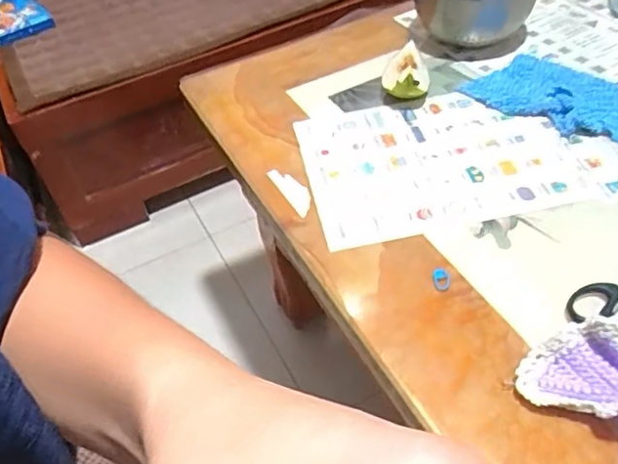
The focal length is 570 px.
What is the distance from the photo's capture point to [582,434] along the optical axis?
0.393 meters

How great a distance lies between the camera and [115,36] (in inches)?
47.51

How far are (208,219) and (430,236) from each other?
859 mm

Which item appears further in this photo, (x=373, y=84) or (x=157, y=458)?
(x=373, y=84)

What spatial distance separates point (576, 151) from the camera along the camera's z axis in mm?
591

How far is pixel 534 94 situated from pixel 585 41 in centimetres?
15.8

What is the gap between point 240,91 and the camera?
2.388 ft

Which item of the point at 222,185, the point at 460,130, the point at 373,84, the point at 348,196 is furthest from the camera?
the point at 222,185

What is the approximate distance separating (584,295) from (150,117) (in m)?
0.940

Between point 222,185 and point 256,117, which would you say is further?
point 222,185

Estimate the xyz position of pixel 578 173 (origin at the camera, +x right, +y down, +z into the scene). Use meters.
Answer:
(0.266, -0.057, 0.567)

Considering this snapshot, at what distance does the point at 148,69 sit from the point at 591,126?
0.826 m

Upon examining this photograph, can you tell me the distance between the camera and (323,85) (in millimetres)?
716

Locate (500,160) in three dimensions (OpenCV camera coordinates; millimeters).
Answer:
(198, -73, 596)

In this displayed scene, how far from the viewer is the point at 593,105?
61.1 cm

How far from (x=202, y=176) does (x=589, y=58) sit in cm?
79.7

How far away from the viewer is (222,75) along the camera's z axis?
76.4cm

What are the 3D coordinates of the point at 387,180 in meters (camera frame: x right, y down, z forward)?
(0.080, -0.053, 0.589)

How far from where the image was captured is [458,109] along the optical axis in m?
0.662

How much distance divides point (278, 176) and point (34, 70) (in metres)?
0.771

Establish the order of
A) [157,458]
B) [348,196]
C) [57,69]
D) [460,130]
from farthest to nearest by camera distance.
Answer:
[57,69]
[460,130]
[348,196]
[157,458]

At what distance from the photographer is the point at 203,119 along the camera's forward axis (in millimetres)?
687

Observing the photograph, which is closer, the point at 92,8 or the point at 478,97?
the point at 478,97
